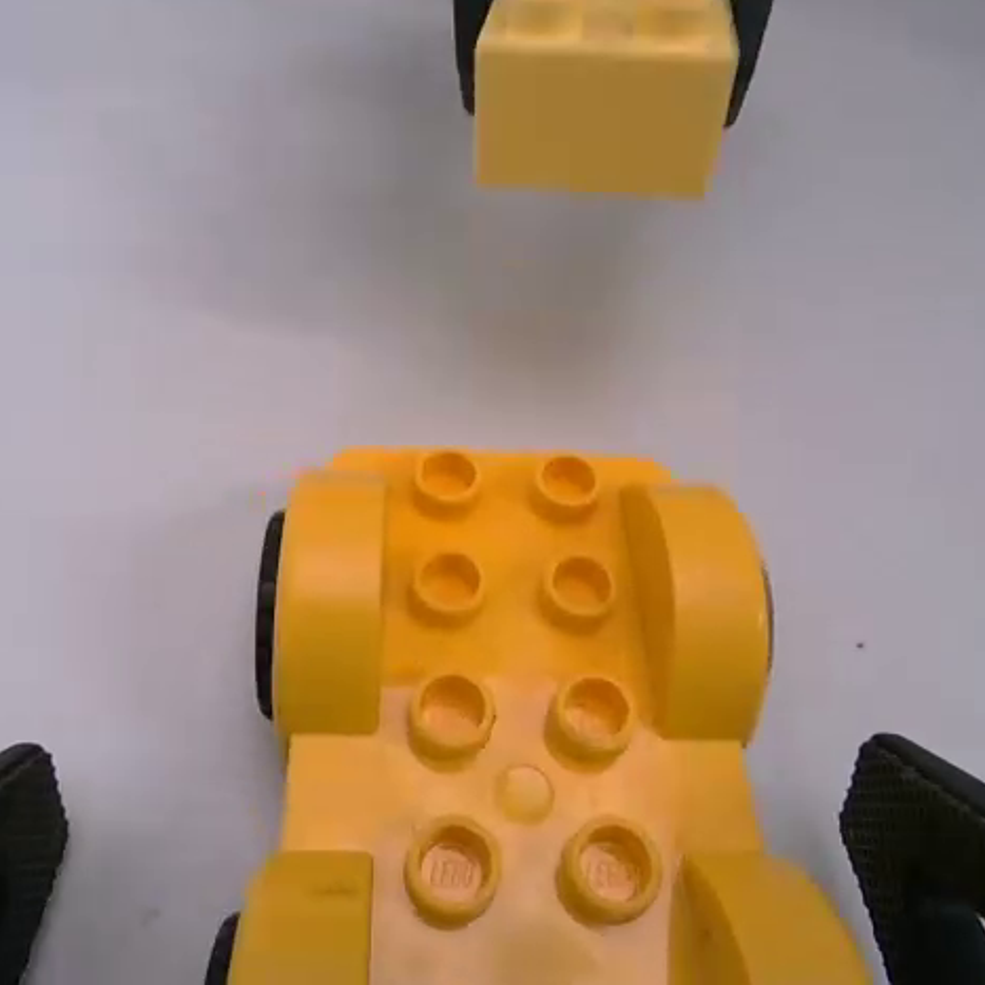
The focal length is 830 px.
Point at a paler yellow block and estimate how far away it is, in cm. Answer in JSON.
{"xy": [606, 68], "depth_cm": 10.3}
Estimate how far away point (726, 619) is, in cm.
9.3
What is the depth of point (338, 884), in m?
0.076
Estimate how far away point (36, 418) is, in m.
0.141
